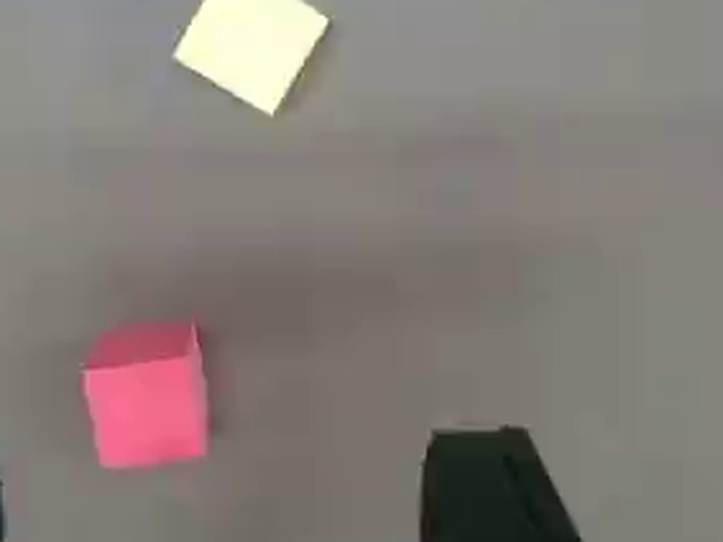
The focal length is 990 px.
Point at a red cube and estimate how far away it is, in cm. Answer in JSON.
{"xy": [146, 397], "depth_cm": 55.7}
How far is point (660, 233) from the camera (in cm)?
60.7
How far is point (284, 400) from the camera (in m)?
0.62
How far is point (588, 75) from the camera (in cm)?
58.9
